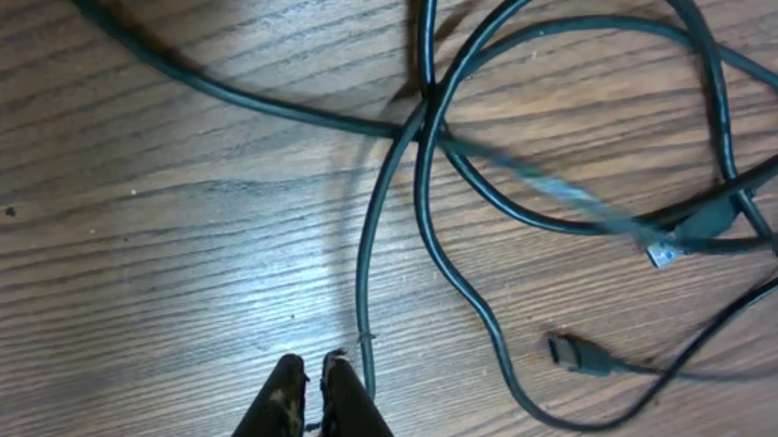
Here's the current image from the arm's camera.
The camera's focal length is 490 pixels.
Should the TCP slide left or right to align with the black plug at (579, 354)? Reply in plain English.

Relative to the end effector, the black plug at (579, 354) falls on the right.

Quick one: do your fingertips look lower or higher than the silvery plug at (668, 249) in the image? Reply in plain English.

In the image, the fingertips appear lower than the silvery plug at (668, 249).

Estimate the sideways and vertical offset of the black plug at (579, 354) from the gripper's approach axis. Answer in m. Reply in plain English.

To center the black plug at (579, 354) on the tool axis, the gripper moves 0.121 metres to the right and 0.086 metres down.

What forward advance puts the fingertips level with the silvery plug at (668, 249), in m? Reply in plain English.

Depth-wise, along the approach, the silvery plug at (668, 249) lies in front of the fingers by 0.112 metres.

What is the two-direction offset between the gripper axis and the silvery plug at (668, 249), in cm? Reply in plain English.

The sideways and vertical offset from the gripper's axis to the silvery plug at (668, 249) is 15.4 centimetres to the right and 3.7 centimetres down.

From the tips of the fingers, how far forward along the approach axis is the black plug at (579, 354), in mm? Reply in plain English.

The along-axis distance from the fingertips to the black plug at (579, 354) works out to 101 millimetres.

